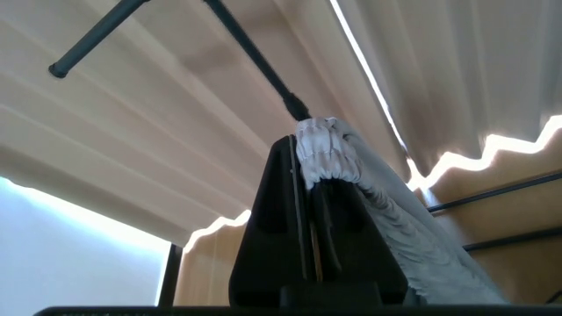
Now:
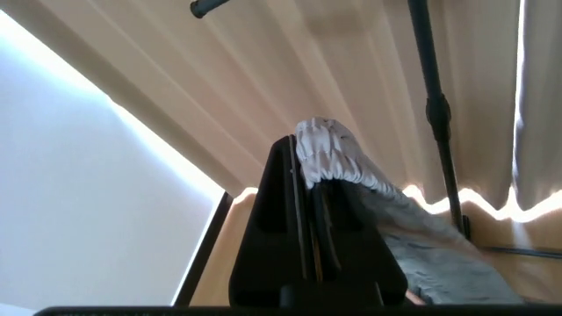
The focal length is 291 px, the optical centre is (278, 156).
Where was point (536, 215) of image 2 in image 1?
[436, 178]
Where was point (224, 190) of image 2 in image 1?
[170, 242]
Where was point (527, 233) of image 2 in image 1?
[434, 196]
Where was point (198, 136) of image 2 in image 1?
[124, 194]
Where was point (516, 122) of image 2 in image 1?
[386, 106]
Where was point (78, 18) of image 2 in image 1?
out of view
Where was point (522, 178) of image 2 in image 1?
[413, 150]
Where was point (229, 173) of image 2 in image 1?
[171, 223]
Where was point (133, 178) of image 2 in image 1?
[59, 259]
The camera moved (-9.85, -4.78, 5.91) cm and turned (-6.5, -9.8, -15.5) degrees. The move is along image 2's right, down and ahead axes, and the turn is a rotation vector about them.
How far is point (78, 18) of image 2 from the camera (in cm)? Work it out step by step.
Match in image 1: out of view, so can't triangulate
Depth ≈ 95.9 cm
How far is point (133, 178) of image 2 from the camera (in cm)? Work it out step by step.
Match in image 1: (59, 259)
Lens distortion: small
Without the rotation = (59, 259) rotated by (6.5, 9.8, 15.5) degrees = (119, 167)
Disparity in x = 119 − 133 = -14 px
Pixels from centre = 119 − 278 = -159 px
Depth = (focal length × move right − pixels from centre × move ahead) ÷ disparity = (291 × (-9.85) − (-159) × 5.91) ÷ (-14) = (-2866.35 − (-939.69)) ÷ (-14) = -1926.66 ÷ (-14) = 137.6 cm
